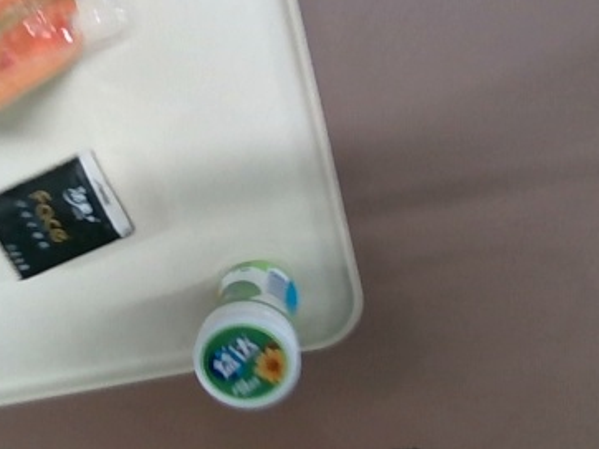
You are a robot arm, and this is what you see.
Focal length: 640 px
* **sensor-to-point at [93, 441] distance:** 44.0 centimetres
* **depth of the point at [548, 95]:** 36.4 centimetres
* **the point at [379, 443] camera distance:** 43.5 centimetres
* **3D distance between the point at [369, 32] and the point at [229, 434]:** 27.7 centimetres
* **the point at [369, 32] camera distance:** 35.6 centimetres
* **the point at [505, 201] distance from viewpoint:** 38.3 centimetres
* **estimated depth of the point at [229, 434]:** 43.6 centimetres
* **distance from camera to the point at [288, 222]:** 38.8 centimetres
